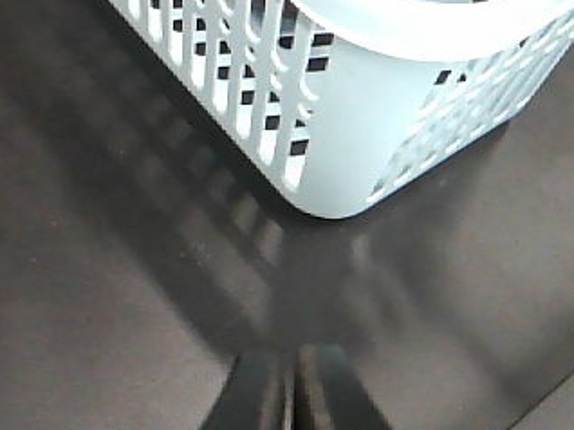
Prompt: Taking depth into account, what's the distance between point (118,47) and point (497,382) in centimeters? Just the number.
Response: 23.3

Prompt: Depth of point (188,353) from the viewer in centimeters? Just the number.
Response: 34.9

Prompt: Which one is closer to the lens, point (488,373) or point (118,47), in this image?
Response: point (488,373)

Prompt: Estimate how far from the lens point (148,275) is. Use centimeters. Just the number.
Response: 36.5

